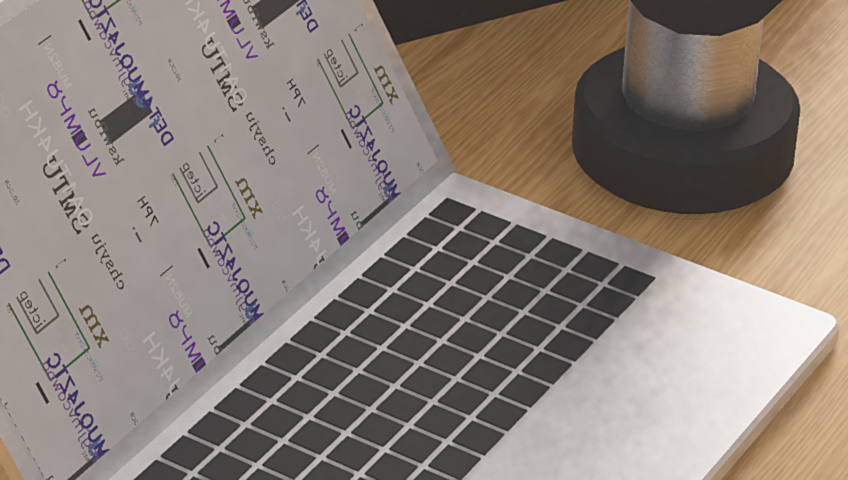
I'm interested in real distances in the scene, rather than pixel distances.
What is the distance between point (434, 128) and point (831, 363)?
22.3 centimetres

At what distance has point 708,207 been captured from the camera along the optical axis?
1.38 m

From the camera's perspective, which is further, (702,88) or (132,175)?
(702,88)

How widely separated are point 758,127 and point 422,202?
0.16m

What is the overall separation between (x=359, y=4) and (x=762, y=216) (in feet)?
0.71

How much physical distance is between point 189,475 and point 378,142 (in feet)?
0.71

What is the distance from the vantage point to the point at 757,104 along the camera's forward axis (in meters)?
1.40

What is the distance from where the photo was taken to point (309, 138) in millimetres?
1319

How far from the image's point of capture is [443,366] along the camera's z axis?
126.6cm

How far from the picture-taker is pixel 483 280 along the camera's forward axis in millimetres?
1318

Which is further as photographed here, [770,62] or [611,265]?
[770,62]

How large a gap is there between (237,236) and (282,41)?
98 mm

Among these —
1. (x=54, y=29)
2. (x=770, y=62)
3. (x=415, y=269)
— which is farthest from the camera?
(x=770, y=62)

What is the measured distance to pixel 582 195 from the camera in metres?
1.40

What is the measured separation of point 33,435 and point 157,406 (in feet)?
0.23

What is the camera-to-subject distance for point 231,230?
1274mm

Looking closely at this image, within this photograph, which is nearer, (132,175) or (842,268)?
(132,175)

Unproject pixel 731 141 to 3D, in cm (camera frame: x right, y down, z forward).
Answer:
(14.4, -4.6, 137.4)

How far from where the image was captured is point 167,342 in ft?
4.06

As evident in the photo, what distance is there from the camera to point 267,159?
1297 millimetres

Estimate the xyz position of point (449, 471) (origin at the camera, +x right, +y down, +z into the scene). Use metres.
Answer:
(0.011, 0.096, 1.210)

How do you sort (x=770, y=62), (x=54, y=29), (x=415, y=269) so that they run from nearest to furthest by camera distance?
1. (x=54, y=29)
2. (x=415, y=269)
3. (x=770, y=62)

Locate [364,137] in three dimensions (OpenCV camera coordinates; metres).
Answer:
(-0.027, -0.047, 1.345)
